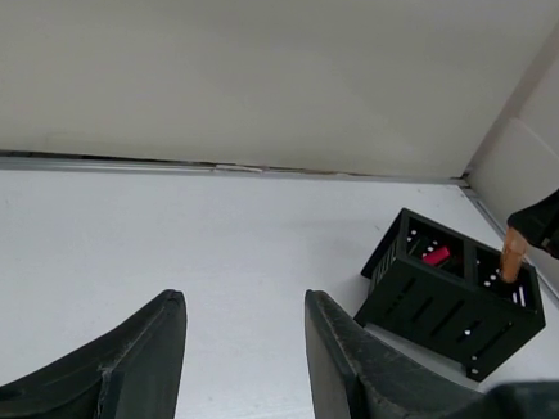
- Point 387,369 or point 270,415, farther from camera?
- Point 270,415
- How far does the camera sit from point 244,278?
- 25 inches
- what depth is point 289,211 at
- 31 inches
